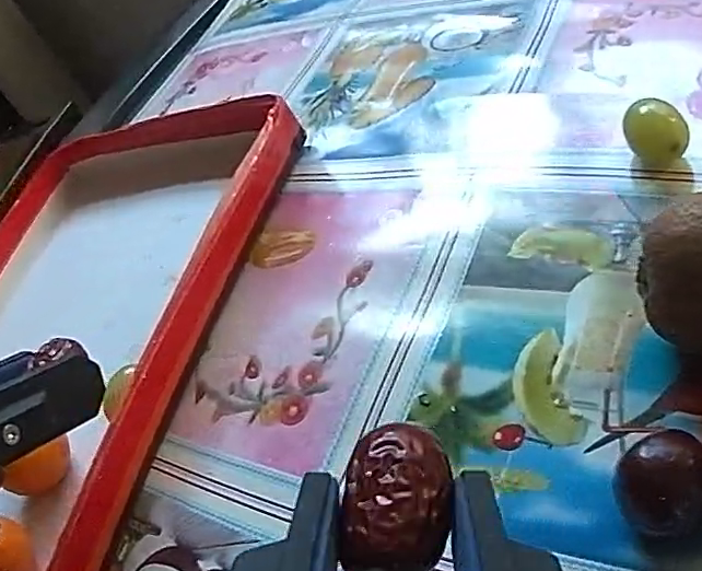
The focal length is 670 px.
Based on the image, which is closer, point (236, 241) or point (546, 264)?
point (546, 264)

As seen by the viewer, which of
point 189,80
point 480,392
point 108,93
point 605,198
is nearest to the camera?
point 480,392

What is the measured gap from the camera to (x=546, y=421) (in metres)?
0.185

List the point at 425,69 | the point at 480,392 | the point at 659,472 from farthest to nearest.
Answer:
1. the point at 425,69
2. the point at 480,392
3. the point at 659,472

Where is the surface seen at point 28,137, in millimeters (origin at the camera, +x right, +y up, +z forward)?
(-767, 359, 1446)

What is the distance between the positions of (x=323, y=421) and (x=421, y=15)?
0.256 m

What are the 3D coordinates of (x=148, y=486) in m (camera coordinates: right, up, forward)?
(-0.077, -0.074, 0.237)

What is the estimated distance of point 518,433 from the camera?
187mm

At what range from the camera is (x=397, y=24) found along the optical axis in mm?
375

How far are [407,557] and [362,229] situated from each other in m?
0.180

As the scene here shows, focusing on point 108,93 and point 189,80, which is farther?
point 108,93

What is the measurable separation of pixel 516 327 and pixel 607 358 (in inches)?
1.28

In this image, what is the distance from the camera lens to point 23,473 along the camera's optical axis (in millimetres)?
233

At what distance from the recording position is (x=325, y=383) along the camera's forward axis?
9.06 inches

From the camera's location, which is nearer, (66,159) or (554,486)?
(554,486)

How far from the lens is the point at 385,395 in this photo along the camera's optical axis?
21.6 cm

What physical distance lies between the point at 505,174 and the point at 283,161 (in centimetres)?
10.7

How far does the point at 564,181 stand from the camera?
0.782 feet

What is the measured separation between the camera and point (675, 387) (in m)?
0.172

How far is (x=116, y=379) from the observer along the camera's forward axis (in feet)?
0.807

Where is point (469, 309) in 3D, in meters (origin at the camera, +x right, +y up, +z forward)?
(0.040, -0.008, 0.223)

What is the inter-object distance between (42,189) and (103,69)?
5.728 feet

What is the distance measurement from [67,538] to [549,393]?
0.161 meters
